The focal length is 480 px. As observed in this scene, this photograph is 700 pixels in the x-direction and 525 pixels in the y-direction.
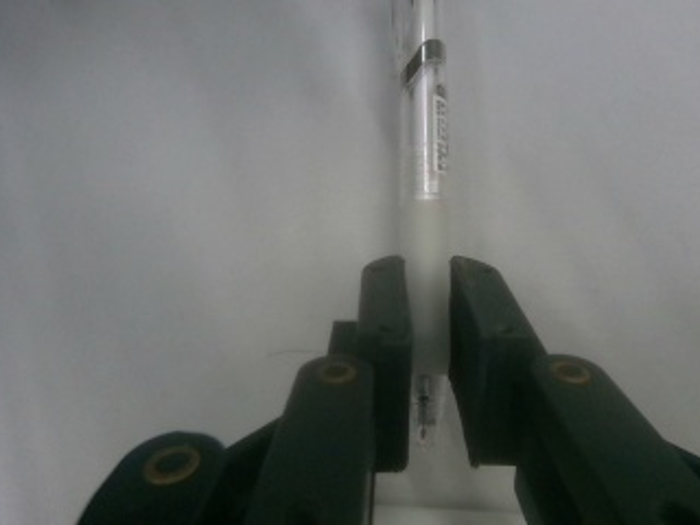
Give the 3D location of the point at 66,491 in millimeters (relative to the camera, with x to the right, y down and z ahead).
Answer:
(-68, 55, 120)

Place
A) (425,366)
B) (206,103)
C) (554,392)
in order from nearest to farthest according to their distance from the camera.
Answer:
(554,392), (425,366), (206,103)

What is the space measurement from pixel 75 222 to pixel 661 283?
16.1cm

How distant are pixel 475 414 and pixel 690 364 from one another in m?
0.077

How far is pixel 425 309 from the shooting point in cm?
8.8

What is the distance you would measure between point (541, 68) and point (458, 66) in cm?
2.5

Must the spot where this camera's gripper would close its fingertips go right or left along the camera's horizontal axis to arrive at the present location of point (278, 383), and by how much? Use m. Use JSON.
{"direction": "left", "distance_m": 0.035}

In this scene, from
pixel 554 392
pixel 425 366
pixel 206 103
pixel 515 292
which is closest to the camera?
pixel 554 392

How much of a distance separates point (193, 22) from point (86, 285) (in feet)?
0.288

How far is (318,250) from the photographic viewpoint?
130 millimetres

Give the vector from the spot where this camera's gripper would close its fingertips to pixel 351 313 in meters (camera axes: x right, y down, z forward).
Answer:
(-0.017, 0.007, 0.013)

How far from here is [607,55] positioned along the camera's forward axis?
0.454 feet

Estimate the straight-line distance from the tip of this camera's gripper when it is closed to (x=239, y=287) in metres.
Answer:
0.050

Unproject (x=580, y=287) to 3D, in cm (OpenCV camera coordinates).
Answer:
(6.0, 0.7, 12.0)

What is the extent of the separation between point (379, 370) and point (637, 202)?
0.097 meters

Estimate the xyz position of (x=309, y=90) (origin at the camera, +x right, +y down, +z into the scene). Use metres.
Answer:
(-0.012, -0.052, 0.144)

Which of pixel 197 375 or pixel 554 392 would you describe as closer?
pixel 554 392

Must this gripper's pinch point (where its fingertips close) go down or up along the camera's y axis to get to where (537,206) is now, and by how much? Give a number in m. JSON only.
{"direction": "up", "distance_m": 0.022}

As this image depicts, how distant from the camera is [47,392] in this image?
0.416ft

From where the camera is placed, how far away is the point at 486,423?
71 millimetres

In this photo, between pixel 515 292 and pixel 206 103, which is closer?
pixel 515 292

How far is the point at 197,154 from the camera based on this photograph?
0.142m

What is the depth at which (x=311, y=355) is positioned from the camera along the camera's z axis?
123 millimetres

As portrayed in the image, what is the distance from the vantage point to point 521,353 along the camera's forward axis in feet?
0.225

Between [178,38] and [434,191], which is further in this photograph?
[178,38]

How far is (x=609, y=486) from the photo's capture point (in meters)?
0.046

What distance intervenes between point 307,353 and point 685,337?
3.80 inches
